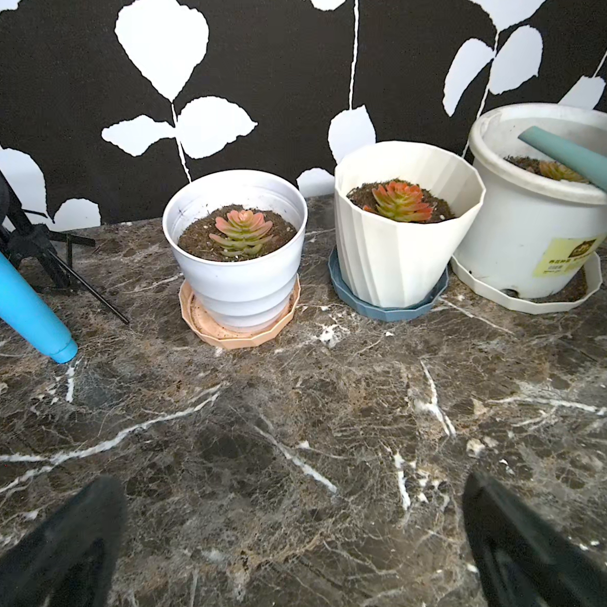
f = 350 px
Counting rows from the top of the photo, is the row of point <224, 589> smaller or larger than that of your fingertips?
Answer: larger
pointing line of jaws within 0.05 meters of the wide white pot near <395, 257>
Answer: no
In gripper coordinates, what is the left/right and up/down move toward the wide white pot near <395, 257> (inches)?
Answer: 3.7 right; 1.0 down
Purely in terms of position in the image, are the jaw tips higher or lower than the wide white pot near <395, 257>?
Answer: lower
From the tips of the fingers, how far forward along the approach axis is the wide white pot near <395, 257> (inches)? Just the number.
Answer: 9.1
